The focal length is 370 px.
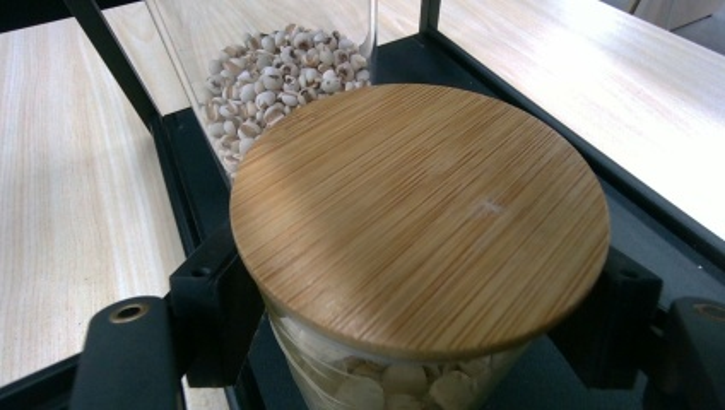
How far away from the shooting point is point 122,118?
0.29 m

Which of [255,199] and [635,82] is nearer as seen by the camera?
[255,199]

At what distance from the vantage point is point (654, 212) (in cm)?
21.8

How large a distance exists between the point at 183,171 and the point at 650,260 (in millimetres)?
279

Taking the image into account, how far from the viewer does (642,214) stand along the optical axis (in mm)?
218

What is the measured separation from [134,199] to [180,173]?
3.4cm

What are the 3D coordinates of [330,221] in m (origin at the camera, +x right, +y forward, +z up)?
(-0.006, 0.068, -0.003)

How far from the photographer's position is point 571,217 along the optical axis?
0.223ft

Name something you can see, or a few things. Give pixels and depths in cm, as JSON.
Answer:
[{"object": "bamboo lid", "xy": [418, 212], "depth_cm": 6.9}, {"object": "short jar", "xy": [411, 257], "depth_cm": 6.2}]

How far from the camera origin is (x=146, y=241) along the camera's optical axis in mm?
217

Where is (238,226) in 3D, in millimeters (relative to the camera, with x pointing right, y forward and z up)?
(-22, 68, -4)

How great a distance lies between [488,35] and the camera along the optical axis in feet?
1.17

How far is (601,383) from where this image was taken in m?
0.07

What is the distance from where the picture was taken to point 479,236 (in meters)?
0.07

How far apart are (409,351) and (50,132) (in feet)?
1.14

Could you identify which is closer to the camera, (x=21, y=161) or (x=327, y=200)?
(x=327, y=200)

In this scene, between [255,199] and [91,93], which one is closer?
[255,199]

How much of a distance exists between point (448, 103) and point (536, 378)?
0.442 ft
